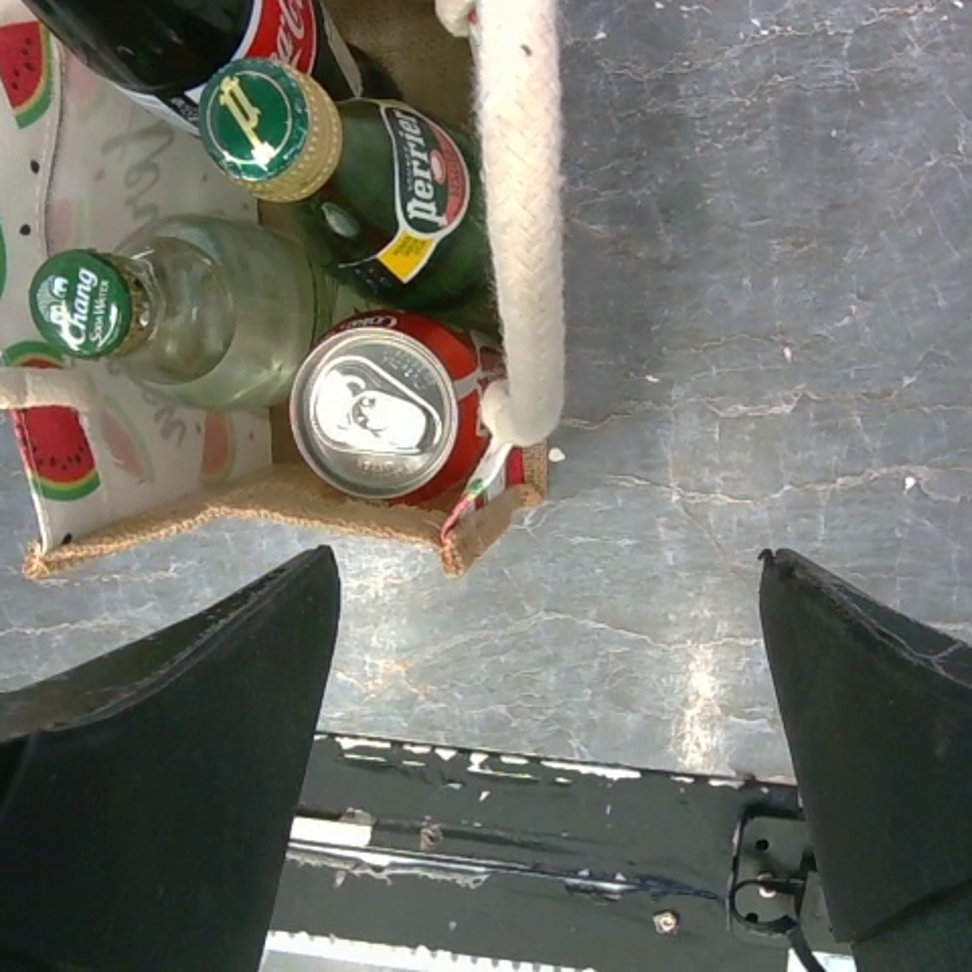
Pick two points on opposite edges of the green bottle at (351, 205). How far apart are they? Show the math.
Physical size ~ 5.0 cm
Edge pixels: (331, 268), (385, 102)
Size in the image = sqrt((385 - 331)**2 + (268 - 102)**2) = 175 px
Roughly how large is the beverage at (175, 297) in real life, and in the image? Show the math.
Physical size ~ 7.8 cm
Edge pixels: (63, 253), (308, 350)
Size in the image = sqrt((308 - 63)**2 + (350 - 253)**2) = 264 px
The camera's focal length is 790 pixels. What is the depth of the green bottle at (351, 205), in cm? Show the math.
Distance = focal length * physical size / size in the image = 790 * 5.0 / 175 = 22.6 cm
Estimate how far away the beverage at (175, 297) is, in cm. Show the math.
Distance = focal length * physical size / size in the image = 790 * 7.8 / 264 = 23.3 cm
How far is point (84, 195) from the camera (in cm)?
25.2
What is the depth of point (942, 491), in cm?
34.8
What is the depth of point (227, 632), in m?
0.10
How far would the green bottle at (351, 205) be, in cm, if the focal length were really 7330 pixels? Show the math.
Distance = focal length * physical size / size in the image = 7330 * 5.0 / 175 = 209.4 cm
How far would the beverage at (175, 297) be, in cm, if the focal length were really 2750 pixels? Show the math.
Distance = focal length * physical size / size in the image = 2750 * 7.8 / 264 = 81.2 cm
